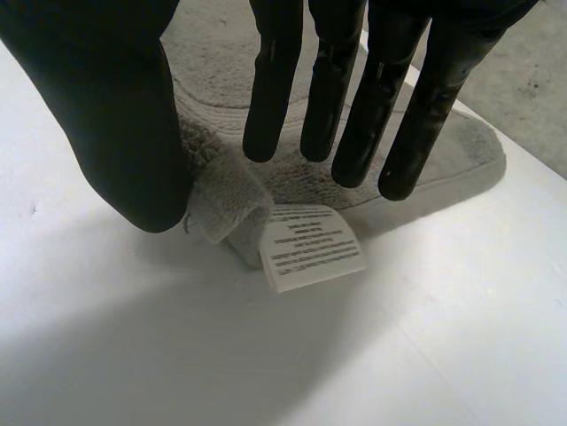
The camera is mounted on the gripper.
Please report the distance between the lens and the spot at pixel <538, 139>. Round it. Don't use digits.

Fifty-three centimetres.

Give me the range from the camera to the spot at pixel <563, 109>. Round it. Don't use digits.

Fifty-one centimetres.

What's the distance from my viewpoint to the spot at pixel <542, 99>? Round it. Don't use digits.

Fifty-two centimetres.

Give me the direct distance from the spot at pixel <521, 114> to the spot at pixel <516, 143>. Round it. Don't use digits.

Five centimetres.

What distance is the spot at pixel <521, 114> from the camera at? Round it. Don't use digits.

Fifty-four centimetres.

Can you tell how far the spot at pixel <516, 143> is from the camera? Round it. Don't use digits.

Fifty-five centimetres.

Find the depth of the spot at pixel <532, 149>. Round it. Don't use digits.

Fifty-four centimetres.

Estimate the camera's range to the spot at pixel <552, 61>. Round it. Don't use digits.

Fifty-one centimetres.

